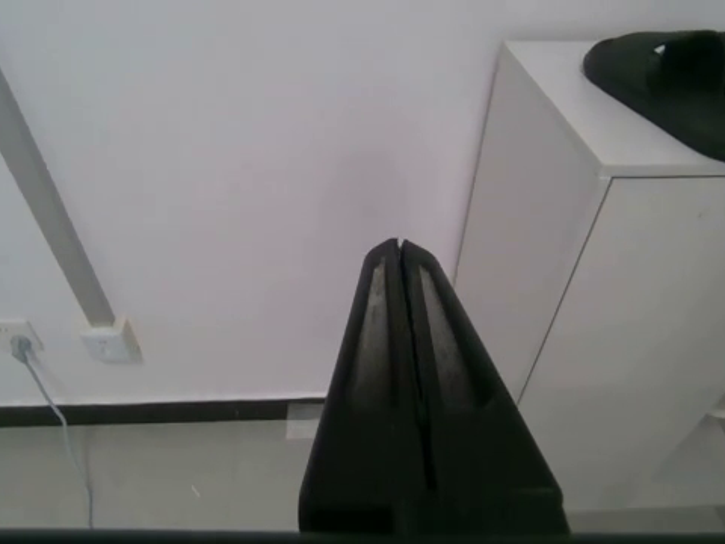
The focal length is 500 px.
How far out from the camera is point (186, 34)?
15.65 inches

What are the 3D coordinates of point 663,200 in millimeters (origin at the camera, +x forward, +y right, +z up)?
(272, 166, 40)

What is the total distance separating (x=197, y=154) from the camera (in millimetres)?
466

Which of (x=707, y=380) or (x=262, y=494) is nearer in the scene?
(x=707, y=380)

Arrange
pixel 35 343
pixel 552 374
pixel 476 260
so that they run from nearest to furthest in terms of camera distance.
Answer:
pixel 552 374, pixel 476 260, pixel 35 343

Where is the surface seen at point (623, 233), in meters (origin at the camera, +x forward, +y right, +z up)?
(0.287, 0.151, 0.022)

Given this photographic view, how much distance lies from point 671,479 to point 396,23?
0.624 meters

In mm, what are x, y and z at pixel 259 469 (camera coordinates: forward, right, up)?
(709, -150, -285)

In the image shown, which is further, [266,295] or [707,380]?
[266,295]

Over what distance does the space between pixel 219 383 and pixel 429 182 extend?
0.416 m

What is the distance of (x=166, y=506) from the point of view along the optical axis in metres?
0.672

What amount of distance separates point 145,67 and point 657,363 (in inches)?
18.81

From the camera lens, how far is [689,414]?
44.8cm

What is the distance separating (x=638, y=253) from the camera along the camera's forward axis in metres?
0.299

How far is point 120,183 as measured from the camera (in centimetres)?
47.9

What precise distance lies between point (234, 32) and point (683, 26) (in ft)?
1.254

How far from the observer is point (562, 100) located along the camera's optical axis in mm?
319

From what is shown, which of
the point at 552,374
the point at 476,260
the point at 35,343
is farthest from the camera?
the point at 35,343

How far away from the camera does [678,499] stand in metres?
0.602

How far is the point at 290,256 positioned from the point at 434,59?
0.252 meters

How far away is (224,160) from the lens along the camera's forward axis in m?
0.471

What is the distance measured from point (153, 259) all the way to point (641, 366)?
19.01 inches

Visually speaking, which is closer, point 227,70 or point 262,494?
point 227,70
